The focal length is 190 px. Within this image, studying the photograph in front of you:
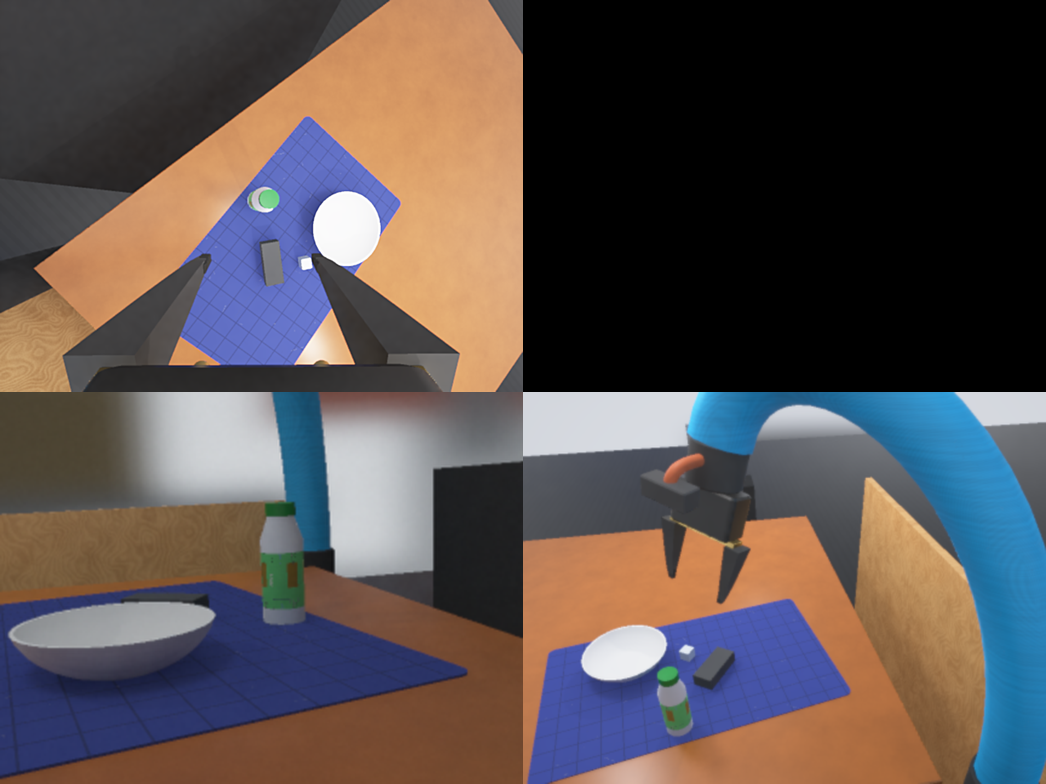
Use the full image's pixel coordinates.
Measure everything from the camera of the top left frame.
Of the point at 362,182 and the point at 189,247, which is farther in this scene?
the point at 362,182

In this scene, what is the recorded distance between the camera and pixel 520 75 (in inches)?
21.89

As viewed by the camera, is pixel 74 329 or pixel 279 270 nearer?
pixel 279 270

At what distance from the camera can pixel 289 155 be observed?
41.8cm

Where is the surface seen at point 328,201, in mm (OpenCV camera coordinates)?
(141, 11, 402)

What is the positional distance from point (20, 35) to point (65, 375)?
2.150ft

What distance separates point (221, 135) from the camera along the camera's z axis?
0.40 m

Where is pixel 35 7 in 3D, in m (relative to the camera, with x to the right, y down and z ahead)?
(-0.299, -0.250, 0.251)

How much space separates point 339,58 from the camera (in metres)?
0.45

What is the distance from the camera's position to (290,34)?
2.531ft

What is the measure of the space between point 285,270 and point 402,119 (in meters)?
0.47

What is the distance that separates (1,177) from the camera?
41.5cm

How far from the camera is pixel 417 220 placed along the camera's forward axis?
473mm

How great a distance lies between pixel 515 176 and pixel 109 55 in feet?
3.44

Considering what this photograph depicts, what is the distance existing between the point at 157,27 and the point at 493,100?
877mm

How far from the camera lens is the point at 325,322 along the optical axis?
0.42 meters

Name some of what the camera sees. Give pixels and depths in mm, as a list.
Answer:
- bowl (346,228): 431 mm
- cube (304,262): 393 mm
- block (271,262): 377 mm
- bottle (264,199): 284 mm

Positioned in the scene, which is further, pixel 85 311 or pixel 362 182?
pixel 362 182
